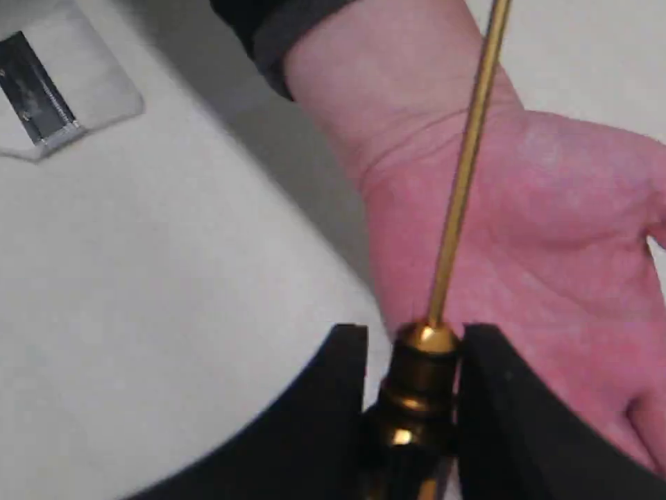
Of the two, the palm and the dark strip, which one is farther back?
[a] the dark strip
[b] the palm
a
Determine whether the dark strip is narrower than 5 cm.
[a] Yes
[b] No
a
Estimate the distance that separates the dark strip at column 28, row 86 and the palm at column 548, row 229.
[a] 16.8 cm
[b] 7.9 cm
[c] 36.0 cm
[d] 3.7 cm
c
